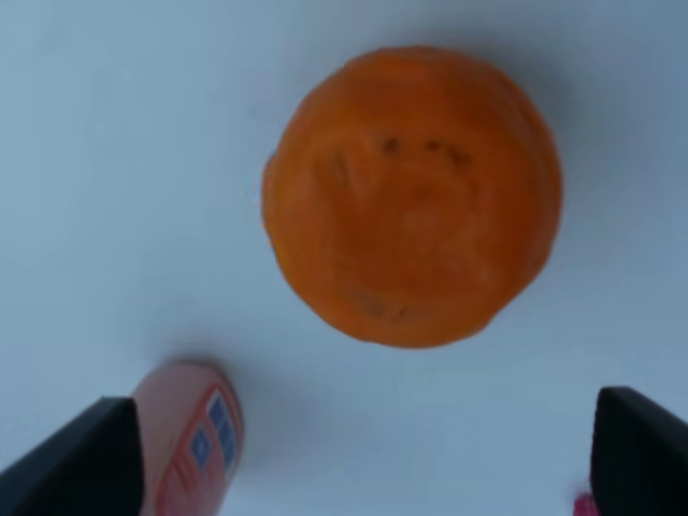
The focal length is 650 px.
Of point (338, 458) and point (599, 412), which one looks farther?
point (338, 458)

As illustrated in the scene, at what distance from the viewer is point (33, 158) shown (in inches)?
8.35

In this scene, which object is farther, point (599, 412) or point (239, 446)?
point (239, 446)

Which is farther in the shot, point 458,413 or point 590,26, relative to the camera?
point 458,413

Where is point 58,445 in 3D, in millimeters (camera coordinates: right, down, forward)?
(-42, 27, 98)

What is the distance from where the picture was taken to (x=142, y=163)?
0.21 meters

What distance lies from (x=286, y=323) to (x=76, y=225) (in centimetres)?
7.7

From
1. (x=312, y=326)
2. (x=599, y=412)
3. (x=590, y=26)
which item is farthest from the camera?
(x=312, y=326)

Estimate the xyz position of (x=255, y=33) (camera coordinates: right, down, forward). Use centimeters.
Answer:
(-2.6, -6.8, 19.5)

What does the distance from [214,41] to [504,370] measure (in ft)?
0.48

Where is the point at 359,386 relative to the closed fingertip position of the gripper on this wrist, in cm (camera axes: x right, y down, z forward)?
(0.2, 1.4, 11.1)

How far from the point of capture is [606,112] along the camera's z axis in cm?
19.7

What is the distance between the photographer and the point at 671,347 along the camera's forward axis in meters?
0.22

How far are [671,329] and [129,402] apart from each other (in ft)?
0.59

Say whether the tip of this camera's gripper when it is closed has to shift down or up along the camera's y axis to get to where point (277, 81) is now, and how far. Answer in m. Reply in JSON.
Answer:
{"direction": "up", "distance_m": 0.086}

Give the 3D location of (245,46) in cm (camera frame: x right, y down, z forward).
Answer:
(-2.9, -6.5, 19.6)

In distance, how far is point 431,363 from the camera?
0.23 metres

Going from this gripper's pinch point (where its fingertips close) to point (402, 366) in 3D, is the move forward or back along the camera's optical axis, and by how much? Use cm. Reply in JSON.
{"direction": "forward", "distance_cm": 10.7}

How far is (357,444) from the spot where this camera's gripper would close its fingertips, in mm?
128

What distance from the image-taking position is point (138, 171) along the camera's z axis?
0.688 ft

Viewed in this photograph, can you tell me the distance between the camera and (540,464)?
0.24m

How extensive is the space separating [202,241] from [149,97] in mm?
48

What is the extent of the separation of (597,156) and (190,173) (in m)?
0.13

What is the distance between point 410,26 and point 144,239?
10.9cm

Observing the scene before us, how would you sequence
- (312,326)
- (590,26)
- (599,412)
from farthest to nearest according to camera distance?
1. (312,326)
2. (590,26)
3. (599,412)

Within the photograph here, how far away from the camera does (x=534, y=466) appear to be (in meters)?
0.24

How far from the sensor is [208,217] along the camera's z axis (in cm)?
21.2
